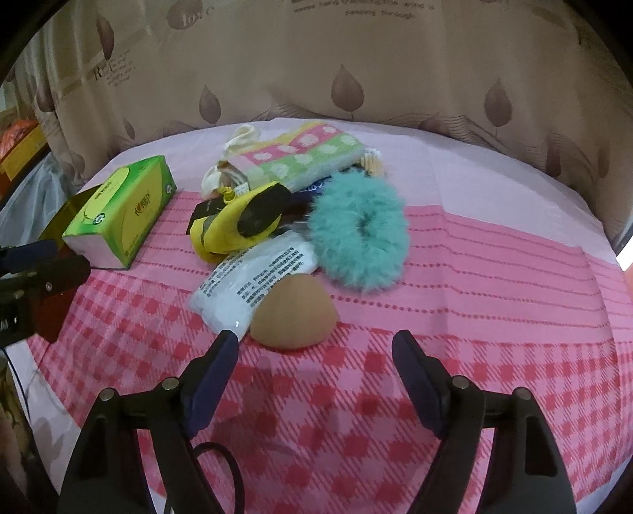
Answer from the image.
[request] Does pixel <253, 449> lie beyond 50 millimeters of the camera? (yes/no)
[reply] yes
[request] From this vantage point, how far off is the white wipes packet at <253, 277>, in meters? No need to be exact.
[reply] ~0.16 meters
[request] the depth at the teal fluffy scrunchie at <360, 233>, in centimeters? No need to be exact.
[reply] ~16 centimeters
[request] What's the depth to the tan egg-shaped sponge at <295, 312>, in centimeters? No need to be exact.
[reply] ~13 centimeters
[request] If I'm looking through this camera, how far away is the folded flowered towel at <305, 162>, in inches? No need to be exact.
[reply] ~7 inches
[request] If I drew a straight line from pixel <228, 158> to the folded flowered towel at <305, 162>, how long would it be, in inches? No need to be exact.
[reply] ~2 inches
